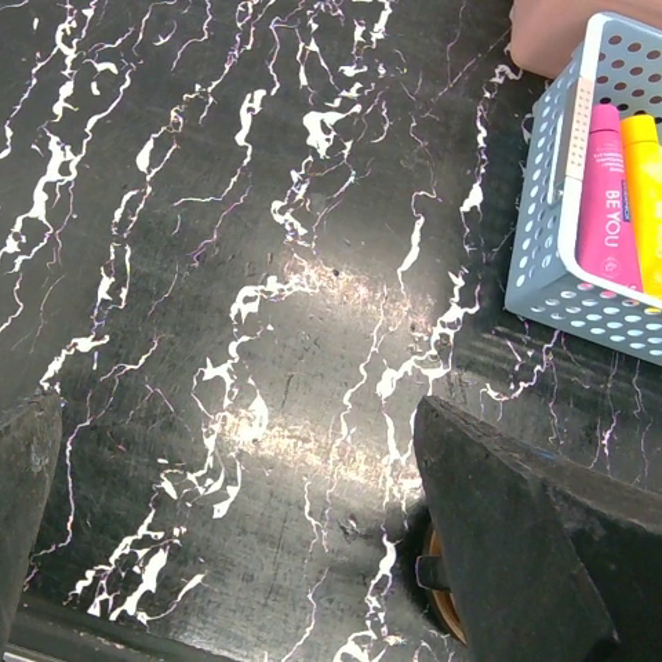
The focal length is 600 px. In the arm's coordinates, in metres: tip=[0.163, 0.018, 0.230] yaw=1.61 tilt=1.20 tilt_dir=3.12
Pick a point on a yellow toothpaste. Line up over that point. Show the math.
Yellow toothpaste: at (647, 207)
Where the gripper would land: (183, 479)
Gap right in the image ≈ 0.329 m
Gap up in the image ≈ 0.195 m
Image right, in the arm's axes = (cos(yaw), sin(yaw)) = (cos(1.61), sin(1.61)) = (-0.039, 0.999)
Image up, in the arm's axes = (-sin(yaw), cos(yaw)) = (-0.999, -0.039)
Move = gap right × image right + gap up × image up = 0.329 × (-0.039, 0.999) + 0.195 × (-0.999, -0.039) = (-0.208, 0.321) m
Goal = tip + move = (0.163, 0.018) + (-0.208, 0.321) = (-0.045, 0.339) m
Distance to move = √((-0.208)² + 0.321²) = 0.382 m
Lined up before moving (within 0.02 m)? 0.382 ≥ 0.02, so no
